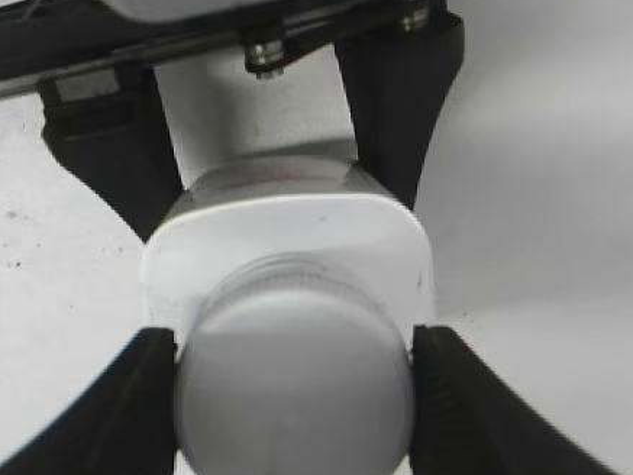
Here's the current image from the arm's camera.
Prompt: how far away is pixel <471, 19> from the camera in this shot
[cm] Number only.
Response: 22.5

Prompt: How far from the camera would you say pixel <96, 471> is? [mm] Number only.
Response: 77

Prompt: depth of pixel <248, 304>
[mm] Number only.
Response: 107

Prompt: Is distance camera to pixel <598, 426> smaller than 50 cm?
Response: Yes.

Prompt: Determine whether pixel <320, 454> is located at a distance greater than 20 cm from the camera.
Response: No.

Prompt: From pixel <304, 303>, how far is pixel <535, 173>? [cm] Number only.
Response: 14.9

